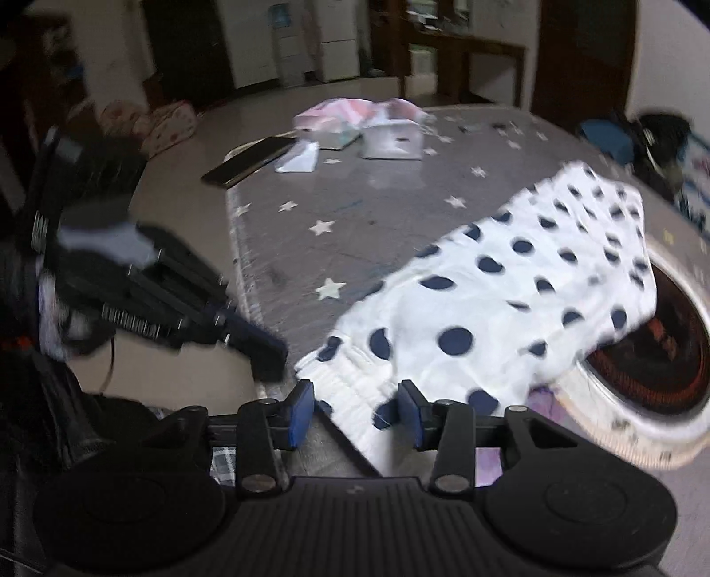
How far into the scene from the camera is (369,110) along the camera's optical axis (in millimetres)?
459

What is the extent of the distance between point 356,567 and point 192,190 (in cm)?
232.3

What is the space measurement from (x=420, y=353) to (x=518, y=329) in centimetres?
7.4

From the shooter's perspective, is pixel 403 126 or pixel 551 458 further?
pixel 403 126

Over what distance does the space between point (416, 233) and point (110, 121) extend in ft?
12.775

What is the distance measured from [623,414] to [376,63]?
16.437 ft

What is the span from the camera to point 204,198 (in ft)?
5.946

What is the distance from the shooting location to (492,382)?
0.605ft

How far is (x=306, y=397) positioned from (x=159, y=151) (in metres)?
3.361

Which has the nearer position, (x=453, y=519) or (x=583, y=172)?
(x=453, y=519)

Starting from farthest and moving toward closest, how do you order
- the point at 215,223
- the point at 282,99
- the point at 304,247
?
1. the point at 282,99
2. the point at 215,223
3. the point at 304,247

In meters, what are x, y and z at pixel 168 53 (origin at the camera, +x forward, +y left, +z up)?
(2.820, 2.445, 3.354)

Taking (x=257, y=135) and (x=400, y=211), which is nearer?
(x=400, y=211)

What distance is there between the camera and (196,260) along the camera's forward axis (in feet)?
0.723

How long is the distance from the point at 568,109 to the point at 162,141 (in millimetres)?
3520

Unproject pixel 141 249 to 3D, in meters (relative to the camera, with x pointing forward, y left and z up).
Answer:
(0.186, 0.143, 0.039)

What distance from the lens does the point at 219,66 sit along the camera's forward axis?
3.258m

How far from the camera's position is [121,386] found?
106.9cm

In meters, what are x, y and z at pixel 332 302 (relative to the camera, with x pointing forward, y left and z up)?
(0.275, 0.019, 0.004)

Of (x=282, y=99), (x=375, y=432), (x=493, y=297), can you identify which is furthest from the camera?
(x=282, y=99)

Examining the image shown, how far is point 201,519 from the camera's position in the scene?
41 millimetres

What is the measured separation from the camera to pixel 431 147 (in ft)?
1.532

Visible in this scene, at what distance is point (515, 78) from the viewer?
1.981 m
